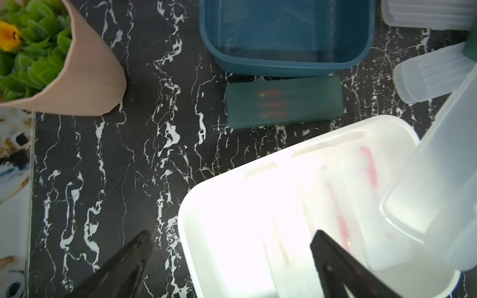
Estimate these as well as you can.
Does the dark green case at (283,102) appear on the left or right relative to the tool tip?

right

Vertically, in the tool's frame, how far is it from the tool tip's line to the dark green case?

2.3 cm up

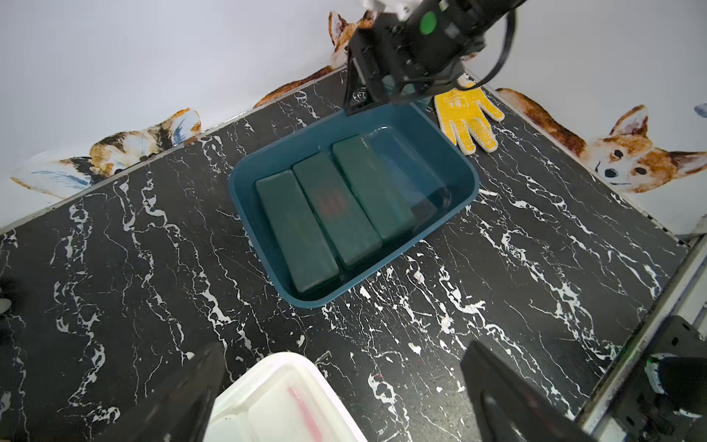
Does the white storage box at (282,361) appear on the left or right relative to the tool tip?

left

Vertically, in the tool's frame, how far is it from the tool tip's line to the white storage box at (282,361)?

18.2 cm down

